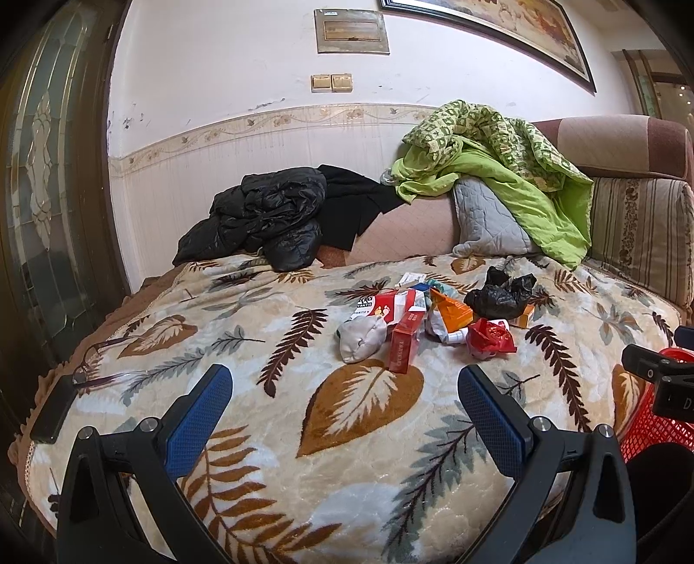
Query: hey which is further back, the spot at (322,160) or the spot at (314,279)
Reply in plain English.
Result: Between the spot at (322,160) and the spot at (314,279), the greater distance from the camera belongs to the spot at (322,160).
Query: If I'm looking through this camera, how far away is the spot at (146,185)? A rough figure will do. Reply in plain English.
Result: The z-distance from the camera to the spot at (146,185) is 87 cm.
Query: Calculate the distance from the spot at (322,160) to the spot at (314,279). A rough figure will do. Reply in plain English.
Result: The distance separating the spot at (322,160) and the spot at (314,279) is roughly 60 cm.
